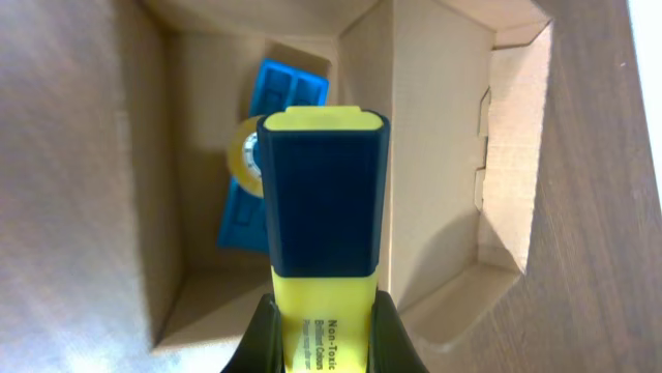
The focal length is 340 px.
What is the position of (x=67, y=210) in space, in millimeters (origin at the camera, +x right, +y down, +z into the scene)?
(-191, 19, 244)

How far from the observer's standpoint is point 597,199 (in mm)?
365

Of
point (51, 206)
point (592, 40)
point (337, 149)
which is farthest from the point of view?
point (592, 40)

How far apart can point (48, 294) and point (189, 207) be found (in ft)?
0.40

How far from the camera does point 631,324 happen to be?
0.41 metres

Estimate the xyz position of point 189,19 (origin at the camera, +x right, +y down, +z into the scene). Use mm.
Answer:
(-97, -117, 234)

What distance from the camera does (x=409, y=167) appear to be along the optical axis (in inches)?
8.31

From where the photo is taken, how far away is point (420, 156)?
21.8 centimetres

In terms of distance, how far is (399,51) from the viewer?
0.20m

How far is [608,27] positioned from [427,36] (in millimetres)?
255

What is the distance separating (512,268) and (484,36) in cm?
18.6

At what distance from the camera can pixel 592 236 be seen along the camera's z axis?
1.221ft

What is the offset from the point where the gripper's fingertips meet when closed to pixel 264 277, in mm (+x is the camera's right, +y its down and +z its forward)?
(-51, 39, 176)

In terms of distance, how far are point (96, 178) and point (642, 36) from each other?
0.51 m

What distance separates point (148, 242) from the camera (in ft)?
0.60

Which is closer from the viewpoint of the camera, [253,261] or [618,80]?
[253,261]

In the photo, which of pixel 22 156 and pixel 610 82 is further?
pixel 610 82

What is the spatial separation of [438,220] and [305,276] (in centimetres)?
18.2

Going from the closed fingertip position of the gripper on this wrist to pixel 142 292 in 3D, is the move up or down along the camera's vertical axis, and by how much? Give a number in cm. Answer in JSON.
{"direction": "down", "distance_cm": 2.1}

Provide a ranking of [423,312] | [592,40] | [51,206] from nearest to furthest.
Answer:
[423,312], [51,206], [592,40]

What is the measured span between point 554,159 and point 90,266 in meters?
0.43

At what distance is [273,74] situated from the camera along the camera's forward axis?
25.3 cm

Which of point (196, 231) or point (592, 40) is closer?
point (196, 231)

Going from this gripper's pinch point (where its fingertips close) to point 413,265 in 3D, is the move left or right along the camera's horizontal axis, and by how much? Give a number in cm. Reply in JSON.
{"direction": "right", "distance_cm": 5.7}

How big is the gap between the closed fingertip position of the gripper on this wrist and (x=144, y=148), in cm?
15.1

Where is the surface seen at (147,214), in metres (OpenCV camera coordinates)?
(-0.100, 0.016, 0.184)

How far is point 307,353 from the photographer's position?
0.06 metres
